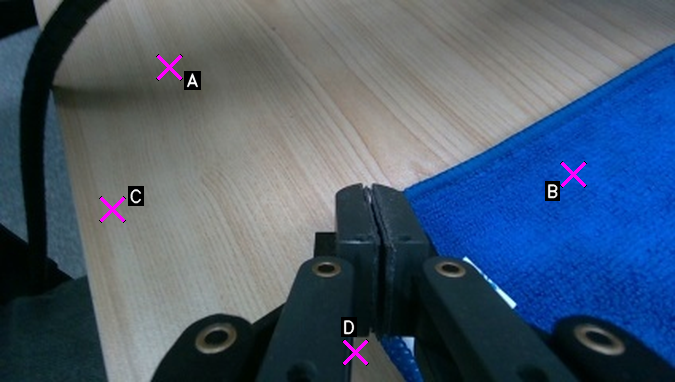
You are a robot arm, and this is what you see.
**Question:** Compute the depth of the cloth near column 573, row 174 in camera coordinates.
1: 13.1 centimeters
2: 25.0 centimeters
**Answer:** 1: 13.1 centimeters

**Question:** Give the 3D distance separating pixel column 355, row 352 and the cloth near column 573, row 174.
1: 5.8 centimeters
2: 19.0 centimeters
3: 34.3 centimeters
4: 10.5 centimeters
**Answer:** 4: 10.5 centimeters

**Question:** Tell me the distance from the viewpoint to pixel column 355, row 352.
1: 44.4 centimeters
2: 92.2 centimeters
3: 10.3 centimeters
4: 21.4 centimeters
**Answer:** 3: 10.3 centimeters

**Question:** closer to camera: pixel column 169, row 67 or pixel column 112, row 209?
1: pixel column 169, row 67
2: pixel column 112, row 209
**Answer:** 2: pixel column 112, row 209

